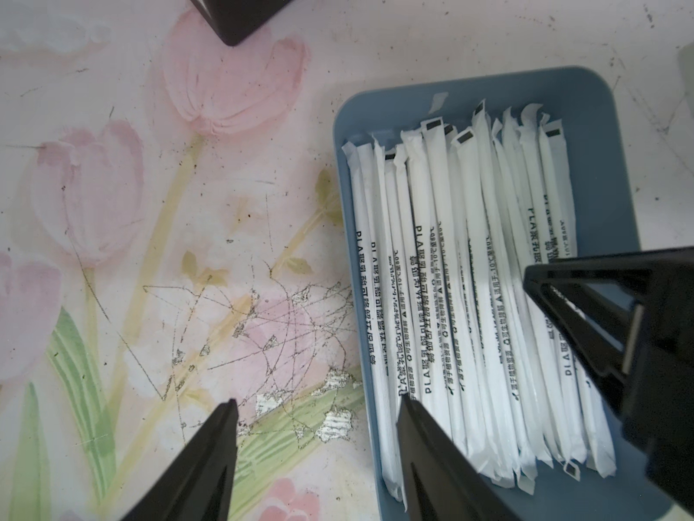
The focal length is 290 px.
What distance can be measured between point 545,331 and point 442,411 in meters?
0.09

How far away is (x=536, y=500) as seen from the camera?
207mm

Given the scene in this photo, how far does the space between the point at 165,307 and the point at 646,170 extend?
0.38 meters

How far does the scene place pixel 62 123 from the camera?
0.20 metres

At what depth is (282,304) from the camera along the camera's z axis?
216 millimetres

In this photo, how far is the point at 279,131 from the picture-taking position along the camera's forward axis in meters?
0.22

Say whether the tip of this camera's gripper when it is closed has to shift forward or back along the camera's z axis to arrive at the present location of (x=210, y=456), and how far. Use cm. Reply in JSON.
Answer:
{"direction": "back", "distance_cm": 2.5}

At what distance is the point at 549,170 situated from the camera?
233 millimetres

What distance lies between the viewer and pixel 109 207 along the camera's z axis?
0.20 m

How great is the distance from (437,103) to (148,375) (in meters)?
0.28

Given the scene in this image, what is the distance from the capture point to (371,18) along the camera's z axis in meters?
0.23

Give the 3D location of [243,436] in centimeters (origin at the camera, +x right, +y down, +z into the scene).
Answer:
(-7.7, 12.0, 20.9)

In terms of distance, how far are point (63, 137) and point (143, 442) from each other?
0.734ft

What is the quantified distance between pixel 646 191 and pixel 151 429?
1.354 feet

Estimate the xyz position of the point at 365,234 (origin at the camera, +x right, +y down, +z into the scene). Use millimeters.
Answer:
(12, -18, 215)

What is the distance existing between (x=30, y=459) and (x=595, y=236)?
42.7 cm

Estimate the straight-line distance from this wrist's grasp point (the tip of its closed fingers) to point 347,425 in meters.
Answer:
0.14

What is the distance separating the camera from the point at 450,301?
21.8 centimetres

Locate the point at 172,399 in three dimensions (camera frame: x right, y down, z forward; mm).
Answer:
(-128, 95, 204)

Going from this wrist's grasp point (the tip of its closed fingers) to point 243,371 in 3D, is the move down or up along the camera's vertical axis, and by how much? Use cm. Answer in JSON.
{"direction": "down", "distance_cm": 2.8}

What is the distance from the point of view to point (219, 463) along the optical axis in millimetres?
77

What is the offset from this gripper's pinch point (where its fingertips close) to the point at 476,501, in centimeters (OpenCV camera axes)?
(3.5, -0.3, -3.3)
